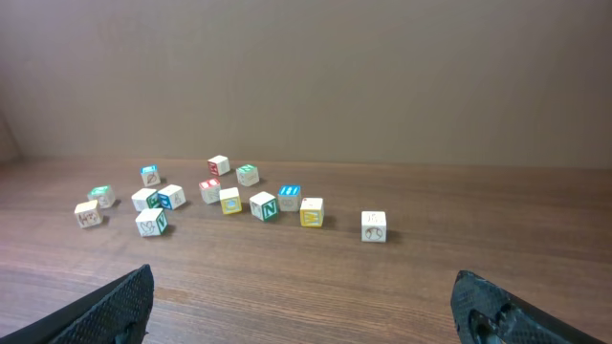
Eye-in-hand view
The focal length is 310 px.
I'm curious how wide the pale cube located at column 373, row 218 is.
Around 0.030 m.
